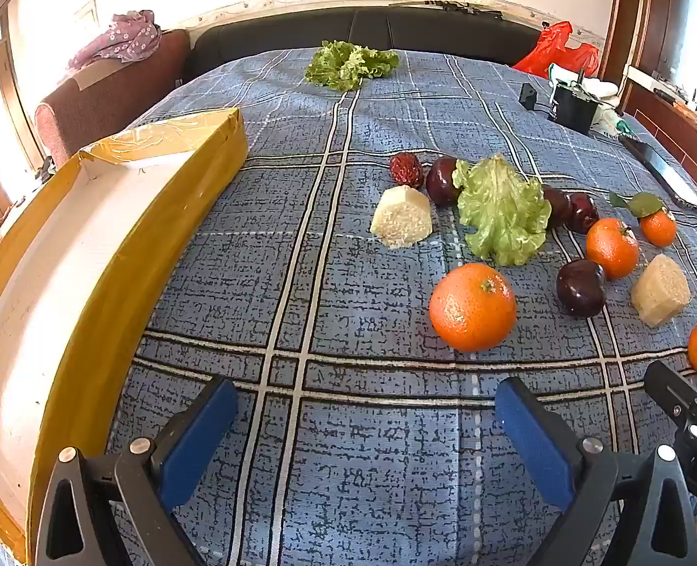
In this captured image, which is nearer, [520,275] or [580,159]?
[520,275]

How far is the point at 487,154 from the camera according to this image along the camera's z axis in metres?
0.216

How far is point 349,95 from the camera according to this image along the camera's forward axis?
0.307 metres

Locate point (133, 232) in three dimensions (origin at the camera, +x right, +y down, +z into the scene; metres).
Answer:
(-0.100, -0.024, 0.116)

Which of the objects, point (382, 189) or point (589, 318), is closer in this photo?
point (589, 318)

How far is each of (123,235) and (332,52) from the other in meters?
0.391

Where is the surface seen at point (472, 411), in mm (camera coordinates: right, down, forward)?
(47, 49, 103)

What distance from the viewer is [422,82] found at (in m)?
0.349

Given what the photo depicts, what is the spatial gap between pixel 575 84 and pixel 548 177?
20.2cm

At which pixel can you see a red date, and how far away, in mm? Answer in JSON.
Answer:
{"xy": [406, 170], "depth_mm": 178}

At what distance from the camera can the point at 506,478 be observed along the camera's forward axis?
8.5cm

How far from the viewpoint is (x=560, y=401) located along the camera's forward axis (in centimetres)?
10.0

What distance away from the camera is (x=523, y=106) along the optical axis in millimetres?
299

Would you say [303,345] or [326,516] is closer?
[326,516]

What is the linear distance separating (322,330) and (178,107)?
16.57 inches

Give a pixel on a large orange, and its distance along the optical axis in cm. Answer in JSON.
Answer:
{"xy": [472, 307], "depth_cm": 10.4}

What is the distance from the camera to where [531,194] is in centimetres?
12.9

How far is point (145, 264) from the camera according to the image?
5.01 inches

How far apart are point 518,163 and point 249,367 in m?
0.242

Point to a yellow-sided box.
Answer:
(120,234)
